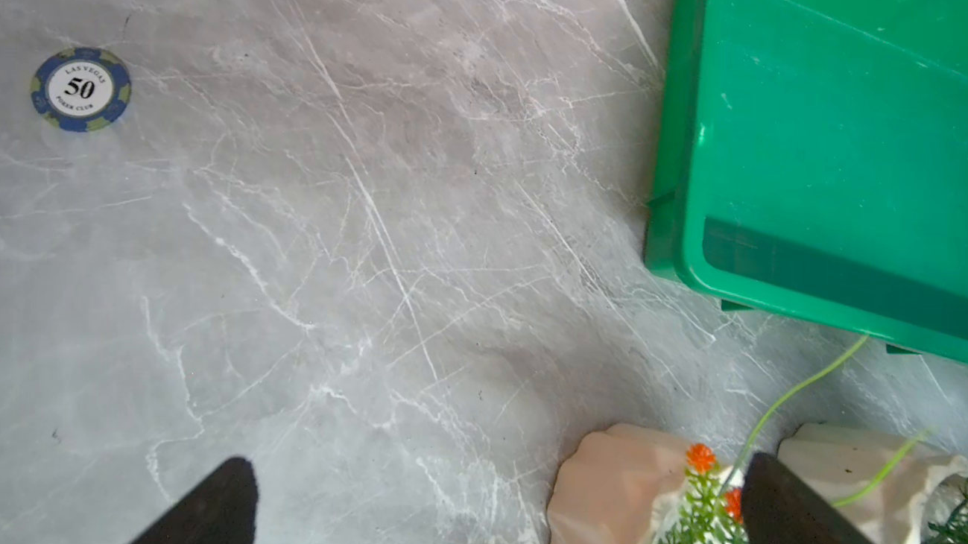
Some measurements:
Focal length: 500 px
Q: which side of the image does the orange-flowered pot located at (615,504) need to move toward to line up with the gripper?
A: Left.
Q: hey, in this photo is the blue poker chip located at (80,89) on the left or right side of the orange-flowered pot located at (615,504)?
A: Left.
Q: If the gripper has to avoid the orange-flowered pot located at (615,504), which way should it move vertically in the image, up or down?
A: Up.
Q: Moving the orange-flowered pot located at (615,504) toward the blue poker chip located at (80,89): up or down, as seen in the picture?
A: Up.
